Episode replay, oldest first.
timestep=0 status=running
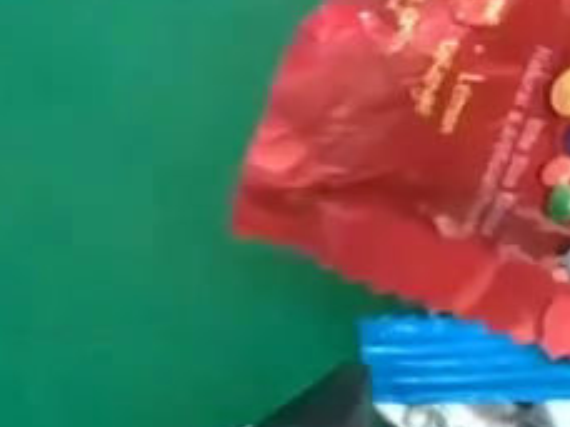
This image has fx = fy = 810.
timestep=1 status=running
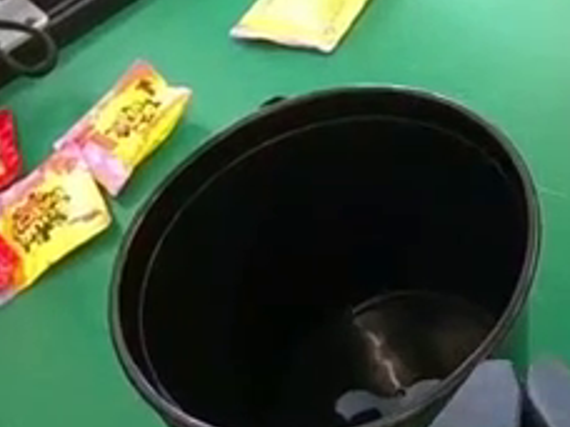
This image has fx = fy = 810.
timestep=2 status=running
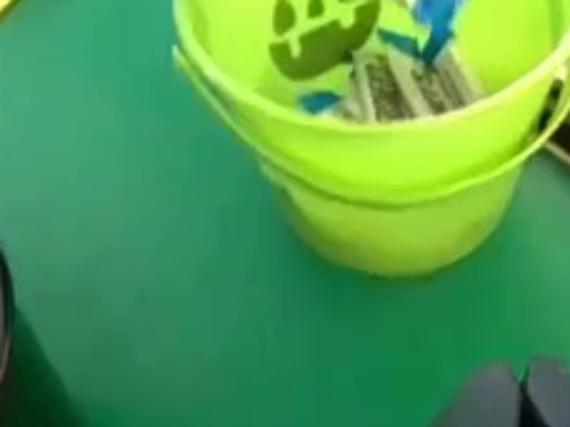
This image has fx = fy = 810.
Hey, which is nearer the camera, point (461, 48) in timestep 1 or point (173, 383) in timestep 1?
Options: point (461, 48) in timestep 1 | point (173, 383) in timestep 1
point (173, 383) in timestep 1
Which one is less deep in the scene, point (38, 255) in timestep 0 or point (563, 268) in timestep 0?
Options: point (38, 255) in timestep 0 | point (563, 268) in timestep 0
point (563, 268) in timestep 0
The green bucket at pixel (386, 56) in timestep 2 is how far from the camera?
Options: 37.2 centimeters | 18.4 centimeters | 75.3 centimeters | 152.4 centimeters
37.2 centimeters
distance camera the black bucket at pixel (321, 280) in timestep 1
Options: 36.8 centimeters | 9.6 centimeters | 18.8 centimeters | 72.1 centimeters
36.8 centimeters
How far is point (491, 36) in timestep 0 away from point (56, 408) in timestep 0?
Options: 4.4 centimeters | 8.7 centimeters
8.7 centimeters
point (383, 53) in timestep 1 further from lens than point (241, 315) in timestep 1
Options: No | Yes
Yes
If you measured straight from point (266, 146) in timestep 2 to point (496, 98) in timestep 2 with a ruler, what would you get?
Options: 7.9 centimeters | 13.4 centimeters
7.9 centimeters
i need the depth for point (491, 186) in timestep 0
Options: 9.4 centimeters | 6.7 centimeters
9.4 centimeters
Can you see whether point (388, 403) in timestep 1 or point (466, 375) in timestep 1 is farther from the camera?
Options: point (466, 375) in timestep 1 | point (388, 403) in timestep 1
point (388, 403) in timestep 1
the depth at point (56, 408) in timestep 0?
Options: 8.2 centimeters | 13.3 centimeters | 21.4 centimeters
13.3 centimeters
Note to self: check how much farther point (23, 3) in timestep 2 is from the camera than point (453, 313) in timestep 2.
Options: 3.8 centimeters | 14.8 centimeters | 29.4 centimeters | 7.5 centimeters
14.8 centimeters
